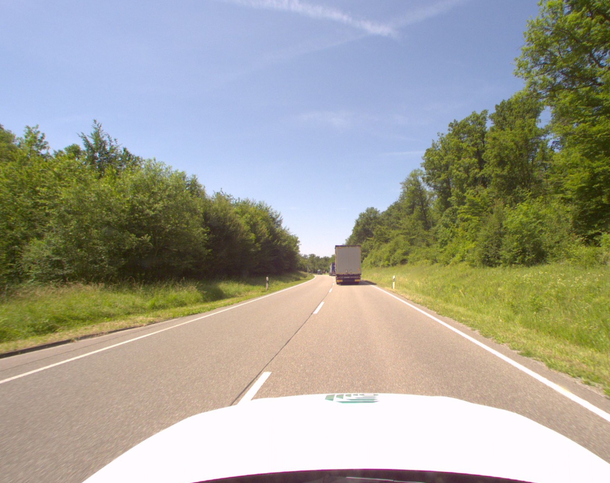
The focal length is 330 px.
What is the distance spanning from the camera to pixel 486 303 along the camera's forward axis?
39.3 feet

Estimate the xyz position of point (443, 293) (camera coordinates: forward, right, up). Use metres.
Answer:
(18.84, 8.47, -3.08)

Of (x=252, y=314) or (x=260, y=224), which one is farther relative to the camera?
(x=260, y=224)

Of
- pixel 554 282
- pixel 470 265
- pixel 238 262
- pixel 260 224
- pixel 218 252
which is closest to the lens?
pixel 554 282

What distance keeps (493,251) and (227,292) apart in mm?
19582

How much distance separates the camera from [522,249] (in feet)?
61.0

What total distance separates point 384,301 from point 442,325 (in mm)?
6710

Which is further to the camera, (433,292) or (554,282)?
(433,292)

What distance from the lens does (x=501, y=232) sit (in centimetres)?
2165

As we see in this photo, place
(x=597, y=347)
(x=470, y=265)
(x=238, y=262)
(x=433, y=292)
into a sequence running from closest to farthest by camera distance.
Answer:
(x=597, y=347) < (x=433, y=292) < (x=470, y=265) < (x=238, y=262)

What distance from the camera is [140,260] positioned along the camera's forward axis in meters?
23.2

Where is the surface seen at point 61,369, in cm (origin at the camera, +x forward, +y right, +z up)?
(576, -389, -206)

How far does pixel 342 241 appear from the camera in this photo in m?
31.8

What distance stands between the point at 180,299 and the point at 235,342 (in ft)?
39.7

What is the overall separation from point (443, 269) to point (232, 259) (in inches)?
802

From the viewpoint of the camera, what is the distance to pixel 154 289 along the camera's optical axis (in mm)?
20300

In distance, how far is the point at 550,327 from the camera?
7.26 metres

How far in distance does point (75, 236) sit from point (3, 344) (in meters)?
11.0

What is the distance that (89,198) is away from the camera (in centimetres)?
1857

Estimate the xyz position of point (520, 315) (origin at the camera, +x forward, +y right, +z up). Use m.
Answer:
(9.36, 6.74, -2.26)

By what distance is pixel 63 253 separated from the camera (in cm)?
1944

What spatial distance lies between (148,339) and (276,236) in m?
47.7

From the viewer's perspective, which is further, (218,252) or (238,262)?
(238,262)
